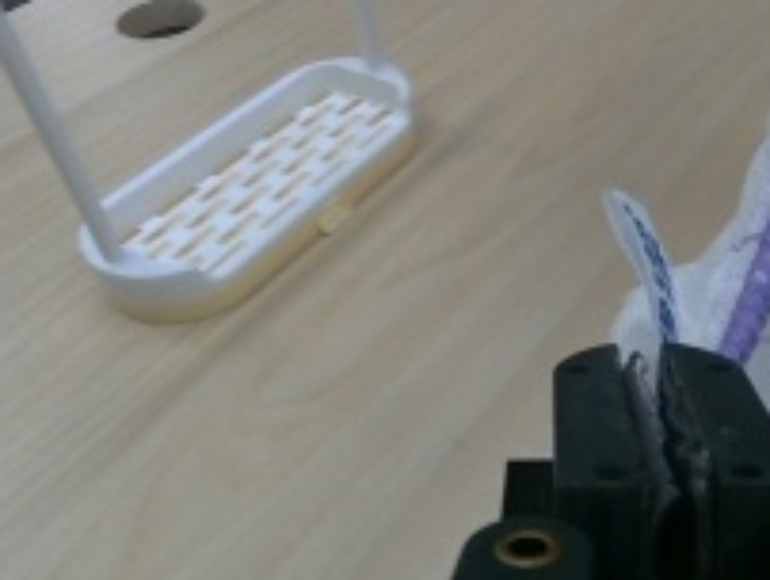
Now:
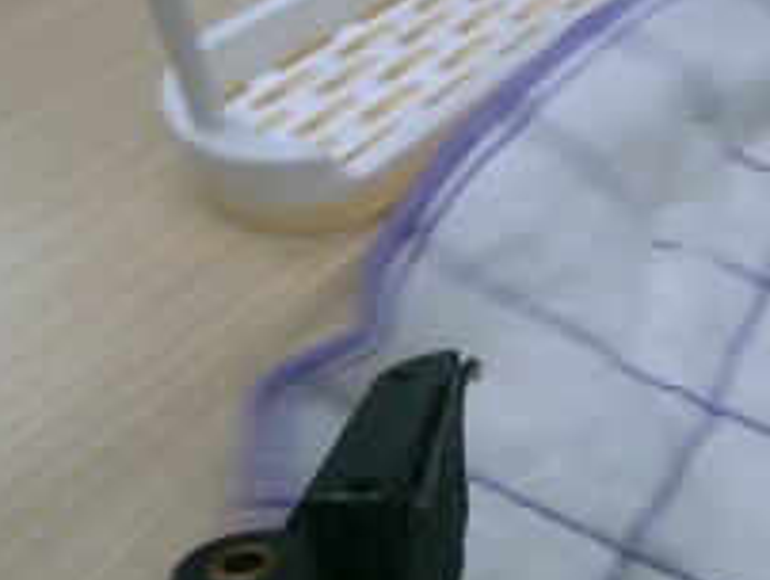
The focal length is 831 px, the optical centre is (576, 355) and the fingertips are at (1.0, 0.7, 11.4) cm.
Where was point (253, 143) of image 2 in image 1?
[146, 265]
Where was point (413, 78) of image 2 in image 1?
[255, 208]
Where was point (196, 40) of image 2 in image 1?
[98, 202]
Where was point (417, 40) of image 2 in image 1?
[256, 182]
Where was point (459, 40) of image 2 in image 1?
[285, 178]
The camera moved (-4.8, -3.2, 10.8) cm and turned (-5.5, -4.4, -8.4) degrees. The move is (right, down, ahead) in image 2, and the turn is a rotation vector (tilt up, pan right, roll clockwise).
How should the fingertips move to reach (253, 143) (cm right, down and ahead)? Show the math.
In image 1: (146, 265)
Lens distortion: small, but the point shifts too little to triangulate reliably
Depth: about 19.7 cm
Right of the camera = (x - centre x) * depth / focal length = (253 - 576) * 19.7 / 831 = -7.7 cm
Down from the camera = (y - centre y) * depth / focal length = (143 - 355) * 19.7 / 831 = -5.0 cm
Offset = (right, down, depth) - fingertips = (-7.7, -5.0, 19.7) - (1.0, 0.7, 11.4) = (-8.7, -5.7, 8.3) cm
Between the fingers? no
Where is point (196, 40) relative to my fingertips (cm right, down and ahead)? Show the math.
In image 1: (98, 202)
Lens distortion: small, but the point shifts too little to triangulate reliably
Depth: about 18.3 cm
Right of the camera = (x - centre x) * depth / focal length = (196 - 576) * 18.3 / 831 = -8.4 cm
Down from the camera = (y - centre y) * depth / focal length = (40 - 355) * 18.3 / 831 = -6.9 cm
Offset = (right, down, depth) - fingertips = (-8.4, -6.9, 18.3) - (1.0, 0.7, 11.4) = (-9.4, -7.6, 6.9) cm
Between the fingers? no
